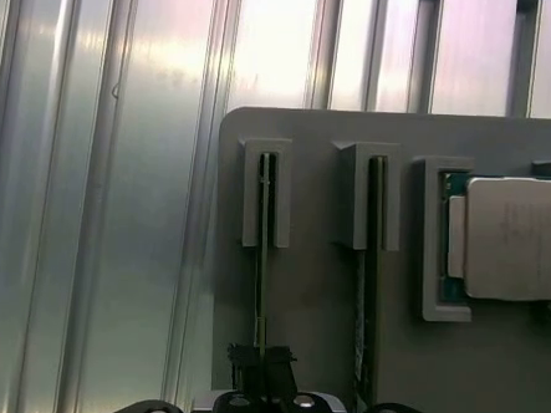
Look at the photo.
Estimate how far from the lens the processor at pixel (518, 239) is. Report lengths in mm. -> 180 mm
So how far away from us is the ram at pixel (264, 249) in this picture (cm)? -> 16.4 cm
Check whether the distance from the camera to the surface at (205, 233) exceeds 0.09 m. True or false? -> true
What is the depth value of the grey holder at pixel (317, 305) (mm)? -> 186 mm
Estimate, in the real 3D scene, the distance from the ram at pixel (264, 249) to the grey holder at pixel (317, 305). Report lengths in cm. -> 3.7 cm
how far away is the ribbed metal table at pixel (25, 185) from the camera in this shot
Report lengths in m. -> 0.179 m
